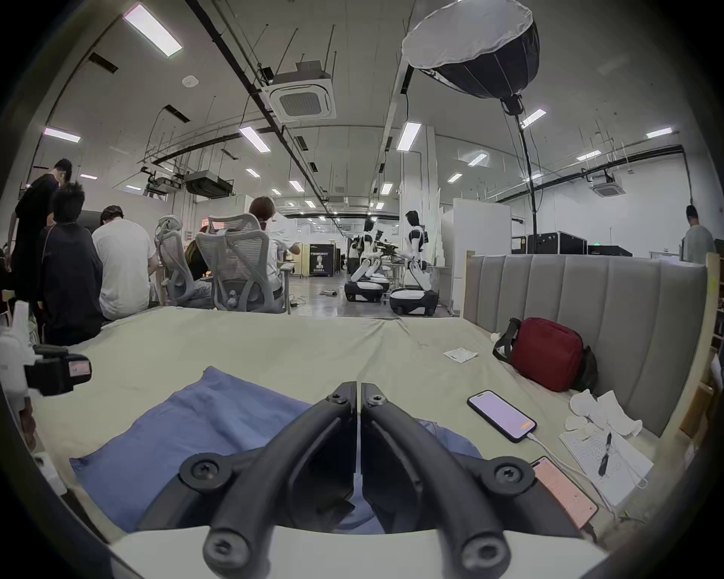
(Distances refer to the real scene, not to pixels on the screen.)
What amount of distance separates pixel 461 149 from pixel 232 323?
25.345ft

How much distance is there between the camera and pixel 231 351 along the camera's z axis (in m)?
0.60

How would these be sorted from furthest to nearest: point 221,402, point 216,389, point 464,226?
point 464,226, point 216,389, point 221,402

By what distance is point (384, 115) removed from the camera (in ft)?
14.70

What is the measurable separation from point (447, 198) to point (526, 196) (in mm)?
3095

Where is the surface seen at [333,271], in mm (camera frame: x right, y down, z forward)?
(-922, -593, 6966)

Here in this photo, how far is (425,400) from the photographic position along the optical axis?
42.1 centimetres

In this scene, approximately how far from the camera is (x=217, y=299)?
50.37 inches

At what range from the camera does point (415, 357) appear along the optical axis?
64.2cm

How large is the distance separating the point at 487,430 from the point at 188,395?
624 millimetres

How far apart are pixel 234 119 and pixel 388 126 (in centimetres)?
405.9

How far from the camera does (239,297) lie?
122.5 centimetres

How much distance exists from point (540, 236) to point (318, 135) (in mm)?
6487

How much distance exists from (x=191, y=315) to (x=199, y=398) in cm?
84.1

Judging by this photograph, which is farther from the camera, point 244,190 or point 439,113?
point 244,190

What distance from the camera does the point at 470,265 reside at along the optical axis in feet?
3.41

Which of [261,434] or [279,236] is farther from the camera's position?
[279,236]

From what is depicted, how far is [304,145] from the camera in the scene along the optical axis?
5793 millimetres

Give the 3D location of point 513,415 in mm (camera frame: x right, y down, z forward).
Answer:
(312, 258, 320)

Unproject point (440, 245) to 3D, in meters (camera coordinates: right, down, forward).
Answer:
(1.402, -0.795, 3.623)

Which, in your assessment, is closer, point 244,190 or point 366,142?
point 366,142

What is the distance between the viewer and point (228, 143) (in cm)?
494.6

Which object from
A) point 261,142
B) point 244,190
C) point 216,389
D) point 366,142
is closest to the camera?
point 216,389
